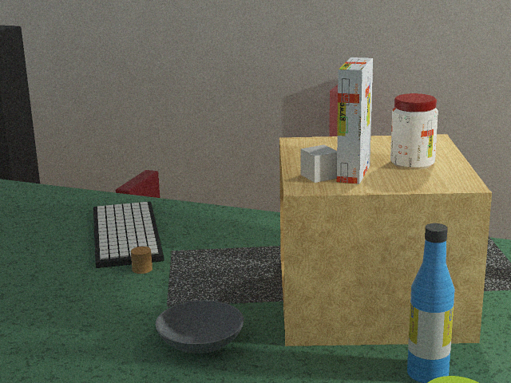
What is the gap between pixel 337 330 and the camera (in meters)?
1.262

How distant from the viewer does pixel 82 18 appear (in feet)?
13.957

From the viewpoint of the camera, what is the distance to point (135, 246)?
63.14 inches

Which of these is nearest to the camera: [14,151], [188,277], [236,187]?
[188,277]

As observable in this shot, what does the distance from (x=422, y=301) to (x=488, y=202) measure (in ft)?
0.602

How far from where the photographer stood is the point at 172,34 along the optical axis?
4088mm

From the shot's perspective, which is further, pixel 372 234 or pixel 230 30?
pixel 230 30

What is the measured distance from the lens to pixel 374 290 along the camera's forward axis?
1.237 meters

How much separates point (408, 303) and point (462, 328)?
0.317ft

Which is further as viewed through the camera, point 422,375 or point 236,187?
point 236,187

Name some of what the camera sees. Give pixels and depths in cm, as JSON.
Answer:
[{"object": "jar", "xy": [413, 131], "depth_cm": 126.0}, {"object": "box", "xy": [354, 120], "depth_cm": 119.6}]

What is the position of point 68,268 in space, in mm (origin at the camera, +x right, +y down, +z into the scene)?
(-358, 147, 1555)

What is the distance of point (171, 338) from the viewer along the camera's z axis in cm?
128.2

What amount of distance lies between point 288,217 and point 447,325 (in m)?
0.272

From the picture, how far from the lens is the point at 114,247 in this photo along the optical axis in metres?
1.600

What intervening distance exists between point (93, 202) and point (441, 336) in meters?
0.996

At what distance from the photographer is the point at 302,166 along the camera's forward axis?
126.4 cm

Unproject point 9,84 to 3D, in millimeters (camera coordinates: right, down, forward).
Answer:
(-785, -341, 2600)
